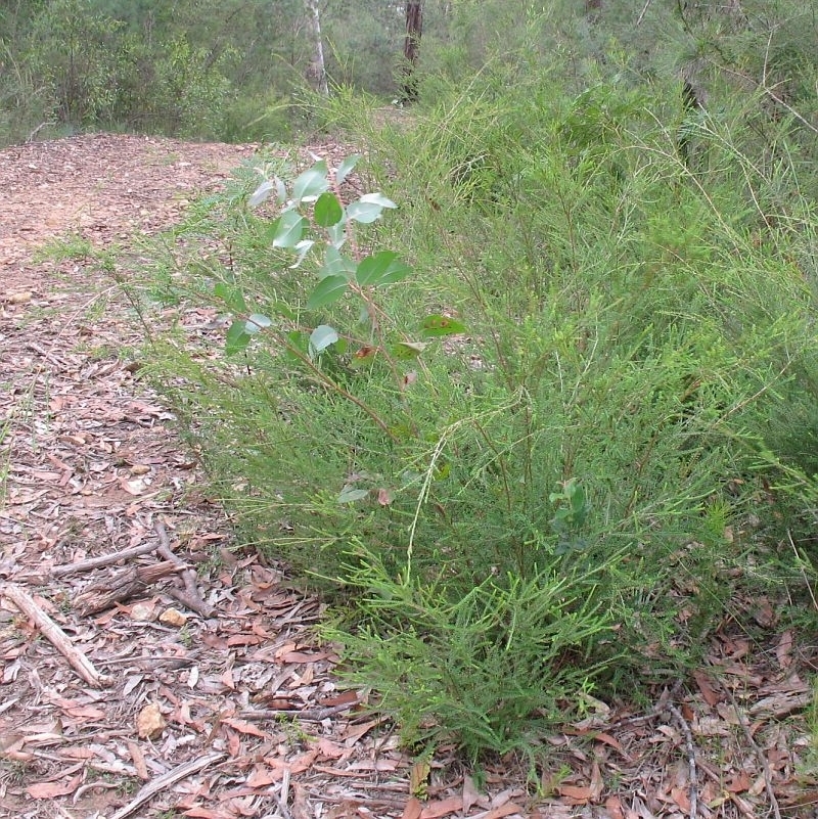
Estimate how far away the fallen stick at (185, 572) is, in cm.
289.6
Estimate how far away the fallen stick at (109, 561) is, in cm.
300.0
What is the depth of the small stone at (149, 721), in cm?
236.7
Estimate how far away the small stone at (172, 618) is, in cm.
276.4
